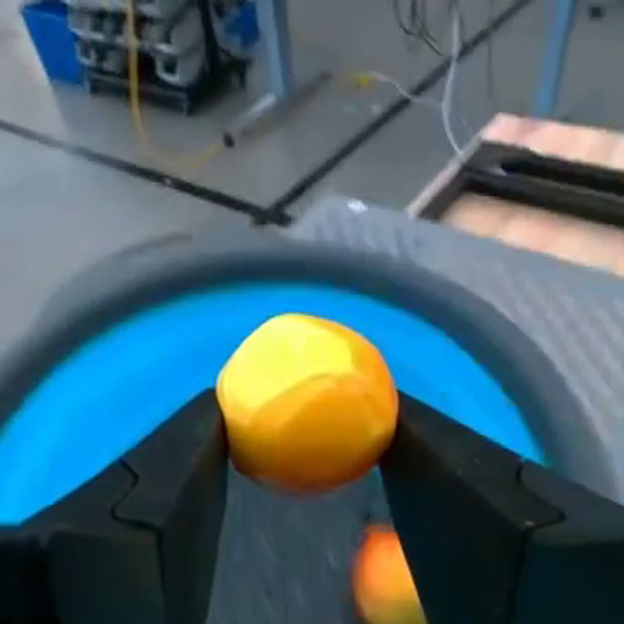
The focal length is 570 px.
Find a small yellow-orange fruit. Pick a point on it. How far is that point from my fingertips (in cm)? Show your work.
Where the fingertips would meet: at (306, 421), depth ≈ 11.0 cm
Small yellow-orange fruit: at (305, 398), depth ≈ 8.6 cm
Forward = object depth − fingertip depth = 8.6 − 11.0 = -2.4 cm
Right of the fingertips ≈ -0.2 cm
Down from the fingertips ≈ -0.7 cm
Distance = √(forward² + right² + down²) = √((-2.4)² + (-0.2)² + (-0.7)²) = 2.5 cm
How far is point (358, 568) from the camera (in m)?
0.207
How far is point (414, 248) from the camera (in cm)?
33.7
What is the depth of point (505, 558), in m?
0.062
